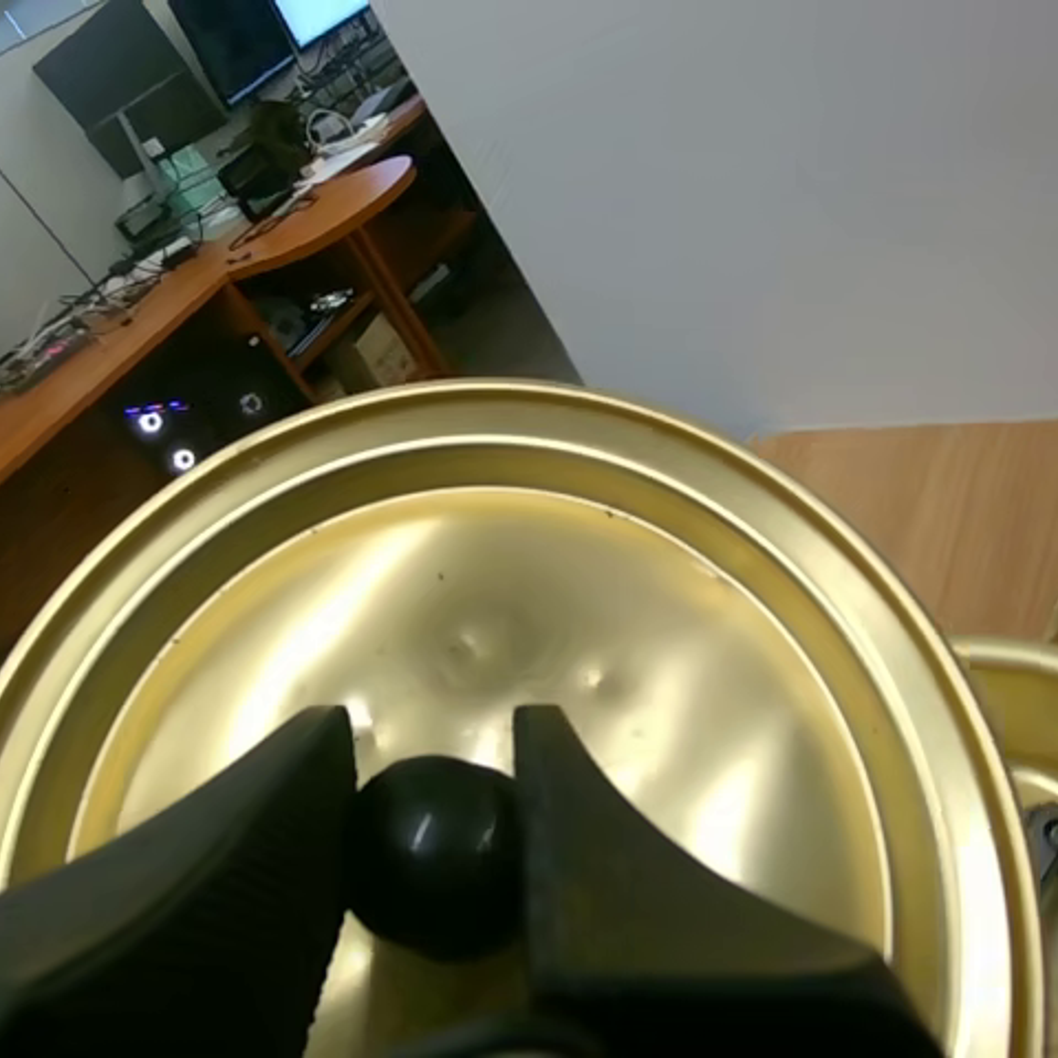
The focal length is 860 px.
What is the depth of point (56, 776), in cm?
14.7
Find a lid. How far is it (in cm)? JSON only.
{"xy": [430, 560], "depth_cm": 16.5}
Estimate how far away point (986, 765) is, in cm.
12.3
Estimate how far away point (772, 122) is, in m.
0.46
